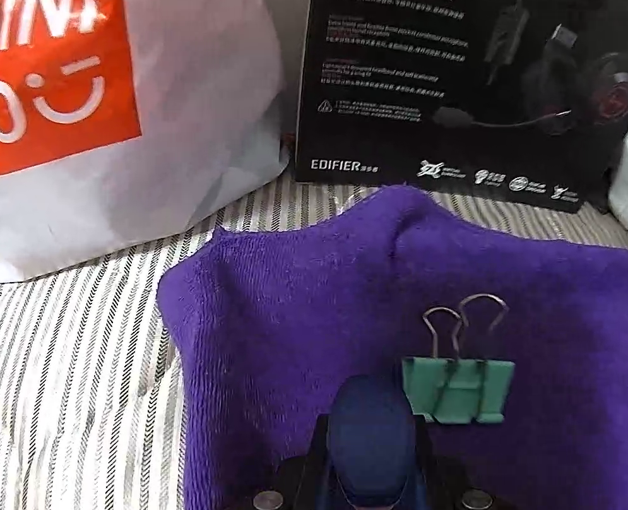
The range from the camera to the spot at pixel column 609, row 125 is 184 mm.
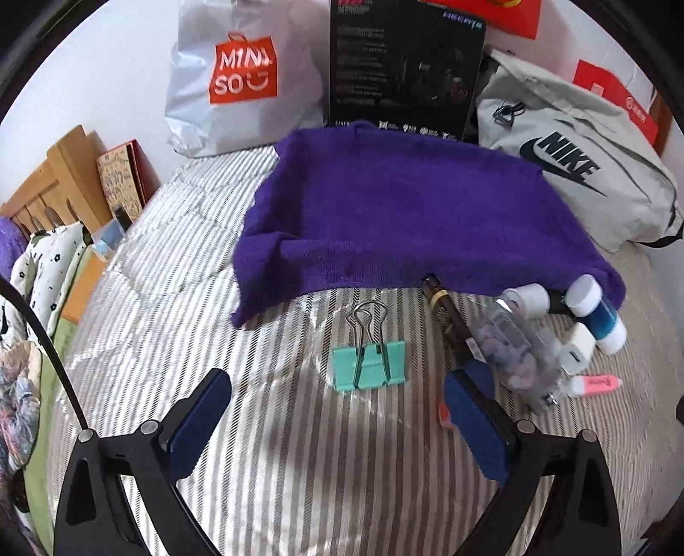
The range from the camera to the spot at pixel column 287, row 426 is 133 mm.
